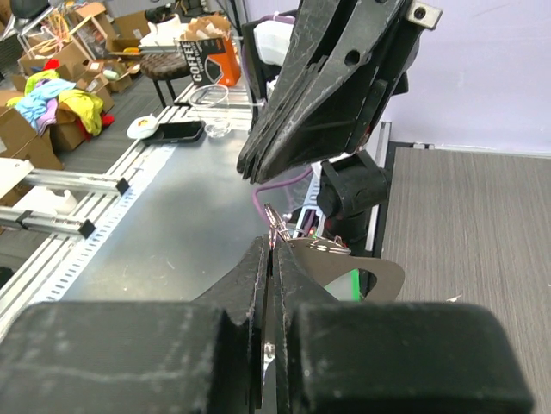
From the look of it, the spot at pixel column 179, row 130 is 80.9 centimetres from the camera.
For the spot at pixel column 66, row 120 versus the spot at pixel column 108, row 82, the deeper object is the spot at pixel column 108, row 82.
A string stretched from the spot at pixel column 281, row 280 to the spot at pixel column 179, row 130 would measure 77.9 centimetres.
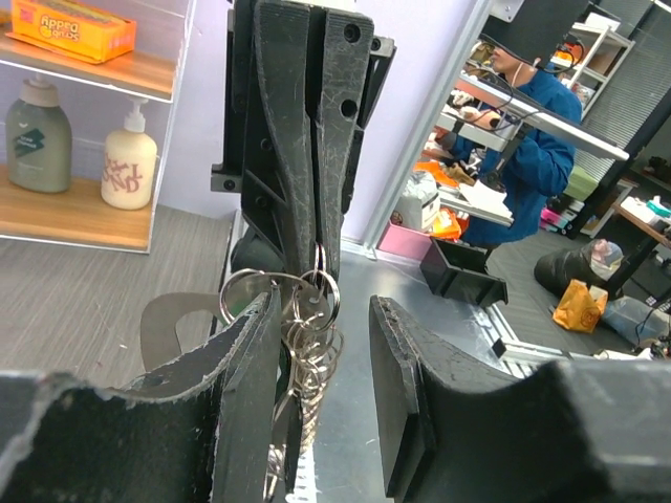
From the look of it, the spot at pixel column 596, row 328 is 294.2 centimetres from the camera.
For the spot at pixel column 195, row 323 versus the spot at pixel column 387, row 353, the deeper object is the spot at pixel column 195, row 323.
A string stretched from the spot at pixel column 596, row 328 to the spot at pixel column 607, row 210 would measure 189.5 centimetres.
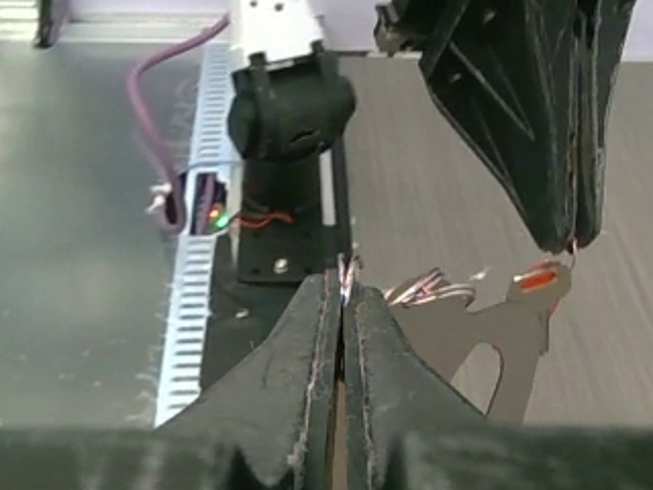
From the look of it, the spot at pixel column 443, row 129 is 77.2 centimetres from the camera.
For the spot at pixel column 576, row 223 versus the spot at pixel column 198, row 158, the deeper object is the spot at pixel column 198, row 158.
A string stretched from the spot at pixel column 617, row 354 to the spot at pixel column 378, row 360 would measure 53.3 centimetres.
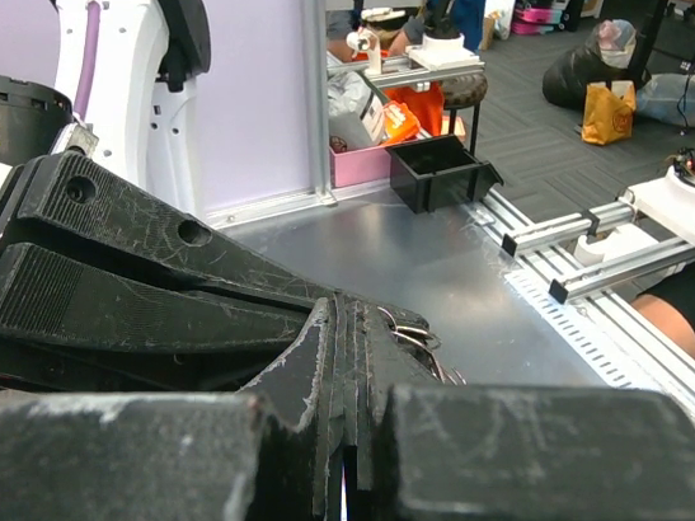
From the look of it, the spot at pixel column 266, row 13 is 69.7 centimetres from the camera.
For the spot at pixel column 290, row 43 versus the spot at pixel column 558, row 348, the deeper object is the spot at pixel column 290, row 43.
A string stretched from the spot at pixel column 638, row 102 to the spot at pixel column 333, row 253 would measure 288.4 centimetres.
